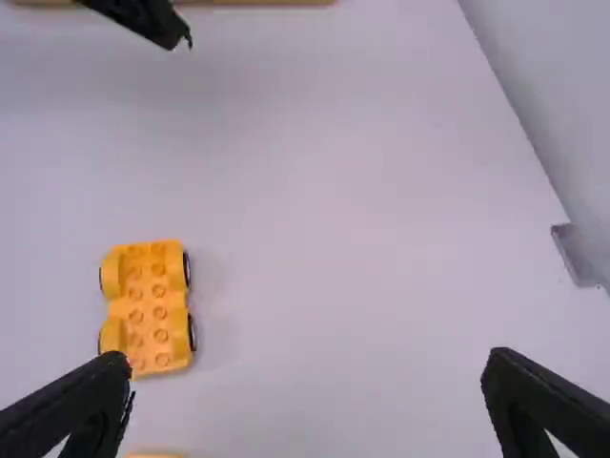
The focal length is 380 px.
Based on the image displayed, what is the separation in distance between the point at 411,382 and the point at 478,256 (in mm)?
135

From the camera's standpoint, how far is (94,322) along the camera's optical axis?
272 mm

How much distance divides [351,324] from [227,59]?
0.952 ft

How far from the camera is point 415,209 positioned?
0.355 m

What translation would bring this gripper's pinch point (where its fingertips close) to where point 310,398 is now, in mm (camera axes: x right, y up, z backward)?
(2, -88, -183)

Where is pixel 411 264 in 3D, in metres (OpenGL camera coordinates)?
(0.093, -0.028, -0.333)

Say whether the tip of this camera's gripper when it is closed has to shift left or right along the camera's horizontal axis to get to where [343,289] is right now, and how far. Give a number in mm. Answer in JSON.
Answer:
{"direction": "right", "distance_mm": 31}

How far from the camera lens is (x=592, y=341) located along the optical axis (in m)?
0.337

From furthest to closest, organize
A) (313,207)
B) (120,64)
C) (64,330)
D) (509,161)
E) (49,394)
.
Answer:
1. (509,161)
2. (120,64)
3. (313,207)
4. (64,330)
5. (49,394)

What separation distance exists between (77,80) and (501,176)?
16.84 inches

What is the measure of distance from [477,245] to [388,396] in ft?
0.540

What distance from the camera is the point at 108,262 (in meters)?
0.258

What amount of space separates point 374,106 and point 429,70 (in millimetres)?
95

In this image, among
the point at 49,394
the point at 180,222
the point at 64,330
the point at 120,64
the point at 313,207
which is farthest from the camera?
the point at 120,64

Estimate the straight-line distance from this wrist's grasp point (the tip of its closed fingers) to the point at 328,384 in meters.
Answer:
0.206

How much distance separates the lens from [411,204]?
14.03 inches

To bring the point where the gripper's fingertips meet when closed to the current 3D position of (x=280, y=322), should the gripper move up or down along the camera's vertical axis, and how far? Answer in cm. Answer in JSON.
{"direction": "down", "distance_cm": 3.5}

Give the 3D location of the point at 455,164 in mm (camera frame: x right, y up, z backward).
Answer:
(153, 71, -384)

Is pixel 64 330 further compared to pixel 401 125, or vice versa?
pixel 401 125

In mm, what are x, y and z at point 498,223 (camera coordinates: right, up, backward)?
(190, 10, -366)

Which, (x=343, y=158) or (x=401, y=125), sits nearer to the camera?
(x=343, y=158)

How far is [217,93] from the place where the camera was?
0.365 metres

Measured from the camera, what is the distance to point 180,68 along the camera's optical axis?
0.369 meters

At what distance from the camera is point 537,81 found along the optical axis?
1.439 feet

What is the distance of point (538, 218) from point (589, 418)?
37.1cm

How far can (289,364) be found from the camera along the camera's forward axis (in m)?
0.284
